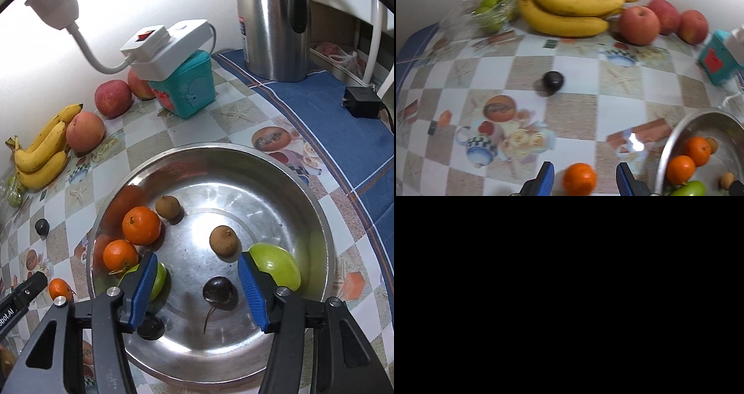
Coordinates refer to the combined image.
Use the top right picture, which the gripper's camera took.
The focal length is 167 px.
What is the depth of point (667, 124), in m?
0.211
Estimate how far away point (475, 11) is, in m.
0.253
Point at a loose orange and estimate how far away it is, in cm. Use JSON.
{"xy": [580, 180], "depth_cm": 15.1}
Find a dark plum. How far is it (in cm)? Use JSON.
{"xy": [553, 82], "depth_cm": 20.1}
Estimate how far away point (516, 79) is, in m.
0.225
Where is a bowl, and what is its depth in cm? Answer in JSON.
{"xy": [670, 145], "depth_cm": 16.7}
